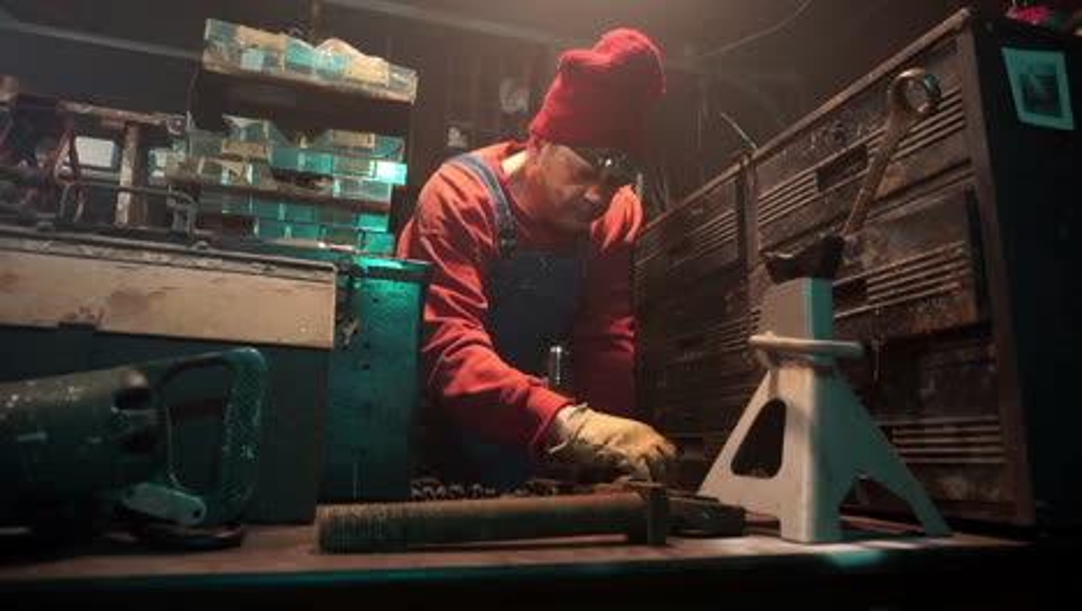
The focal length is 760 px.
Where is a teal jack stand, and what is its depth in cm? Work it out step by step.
Pixel: (812, 427)
Edges: (782, 283), (835, 540)
Span in pixels = √((835 - 782)² + (540 - 283)²) = 262 px
Actual span ≈ 25.3 cm
Depth = focal length × actual span / span in pixels = 760 × 25.3 / 262 = 73.4 cm
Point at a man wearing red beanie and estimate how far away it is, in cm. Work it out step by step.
Pixel: (539, 281)
Edges: (507, 484), (581, 49)
Span in pixels = √((581 - 507)² + (484 - 49)²) = 441 px
Actual span ≈ 78.1 cm
Depth = focal length × actual span / span in pixels = 760 × 78.1 / 441 = 134.6 cm
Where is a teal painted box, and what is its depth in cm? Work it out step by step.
Pixel: (368, 371)
Edges: (359, 253), (378, 498)
Span in pixels = √((378 - 359)² + (498 - 253)²) = 246 px
Actual span ≈ 30.5 cm
Depth = focal length × actual span / span in pixels = 760 × 30.5 / 246 = 94.2 cm
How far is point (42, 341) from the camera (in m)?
0.731
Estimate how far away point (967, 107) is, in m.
0.778
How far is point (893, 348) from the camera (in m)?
0.847
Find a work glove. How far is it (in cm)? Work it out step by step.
Pixel: (609, 445)
Edges: (546, 431), (673, 461)
Span in pixels = √((673 - 546)² + (461 - 431)²) = 130 px
Actual span ≈ 17.6 cm
Depth = focal length × actual span / span in pixels = 760 × 17.6 / 130 = 102.9 cm
